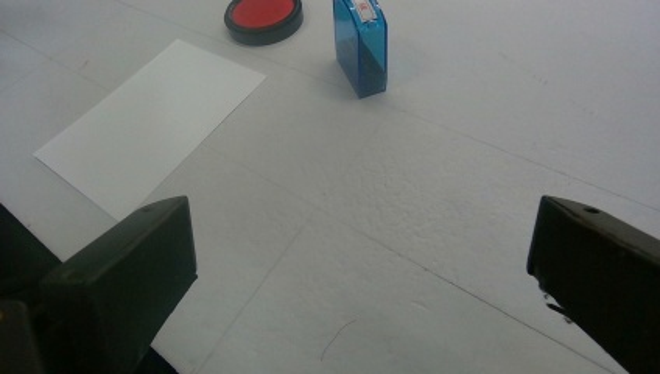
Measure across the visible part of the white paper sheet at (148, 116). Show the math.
Actual size: about 14.7 cm
Edge pixels: (77, 188), (211, 53)
Size in the image = sqrt((211 - 77)^2 + (188 - 53)^2) = 190 px
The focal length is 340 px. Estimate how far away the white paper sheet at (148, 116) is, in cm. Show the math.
Depth = focal length * actual size / size in the image = 340 * 14.7 / 190 = 26.3 cm
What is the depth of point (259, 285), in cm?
18.0
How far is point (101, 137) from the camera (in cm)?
25.0
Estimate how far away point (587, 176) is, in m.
0.192
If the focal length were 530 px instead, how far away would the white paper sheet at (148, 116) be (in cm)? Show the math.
Depth = focal length * actual size / size in the image = 530 * 14.7 / 190 = 41.0 cm
